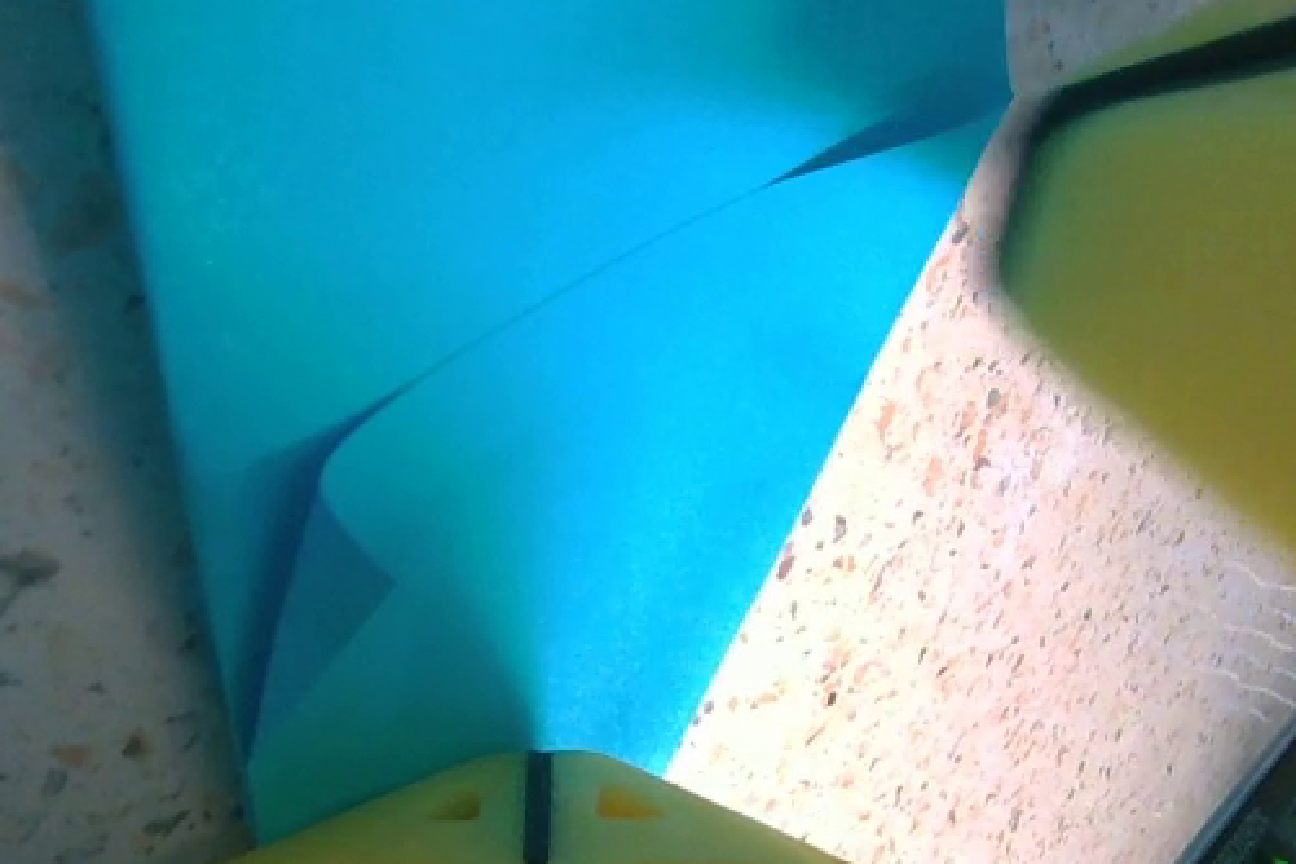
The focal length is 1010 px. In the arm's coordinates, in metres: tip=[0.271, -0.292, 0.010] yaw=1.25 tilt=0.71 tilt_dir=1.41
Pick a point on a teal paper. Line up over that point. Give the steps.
Teal paper: at (466, 89)
Going straight down, the gripper lands at: (522, 794)
Error right in the image ≈ -0.006 m
Error up in the image ≈ 0.062 m
Image right, in the arm's axes = (cos(yaw), sin(yaw)) = (cos(1.25), sin(1.25)) = (0.315, 0.949)
Image up, in the arm's axes = (-sin(yaw), cos(yaw)) = (-0.949, 0.315)
Move = error right * image right + error up * image up = -0.006 * (0.315, 0.949) + 0.062 * (-0.949, 0.315) = (-0.061, 0.014) m
Goal = tip + move = (0.271, -0.292) + (-0.061, 0.014) = (0.210, -0.278) m
Distance to move = sqrt((-0.061)^2 + 0.014^2) = 0.063 m
Lined up before moving (within 0.02 m)? 0.063 >= 0.02, so no
